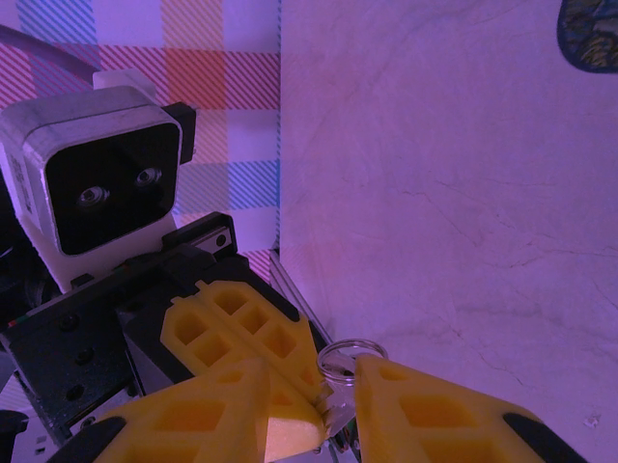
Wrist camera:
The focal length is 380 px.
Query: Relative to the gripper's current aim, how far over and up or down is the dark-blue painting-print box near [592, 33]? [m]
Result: Right 0.070 meters and up 0.075 meters.
